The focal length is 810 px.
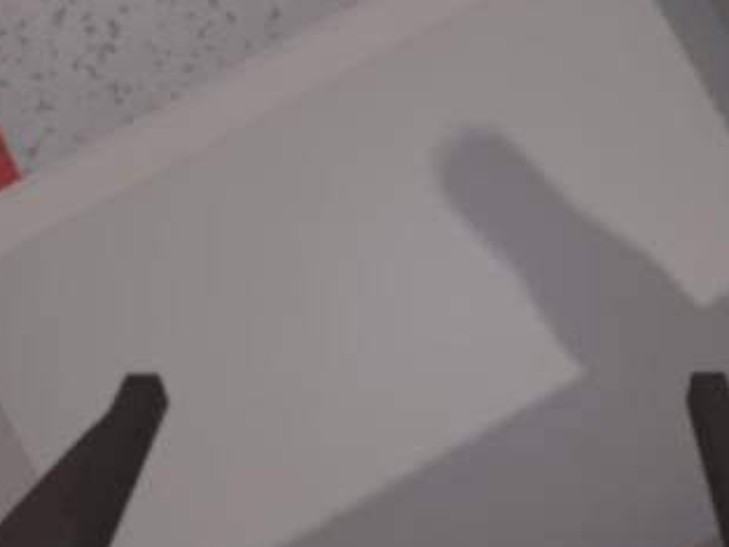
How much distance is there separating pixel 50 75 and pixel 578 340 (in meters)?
0.215

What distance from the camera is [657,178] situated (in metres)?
0.285

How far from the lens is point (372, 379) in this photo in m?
0.295

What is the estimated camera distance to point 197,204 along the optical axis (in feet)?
0.996

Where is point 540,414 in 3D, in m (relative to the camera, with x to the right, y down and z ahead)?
(0.064, 0.051, 0.288)

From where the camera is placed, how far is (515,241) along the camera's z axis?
0.290m

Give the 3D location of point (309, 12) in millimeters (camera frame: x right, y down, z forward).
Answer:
(-20, -96, 304)

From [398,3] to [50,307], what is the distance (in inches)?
6.43

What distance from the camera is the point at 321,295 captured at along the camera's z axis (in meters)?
0.298

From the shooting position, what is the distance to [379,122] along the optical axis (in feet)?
0.974

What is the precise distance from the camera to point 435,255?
29.3cm

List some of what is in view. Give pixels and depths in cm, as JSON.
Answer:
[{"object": "tray", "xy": [454, 309], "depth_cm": 29.2}]

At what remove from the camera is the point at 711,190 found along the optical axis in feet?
0.926
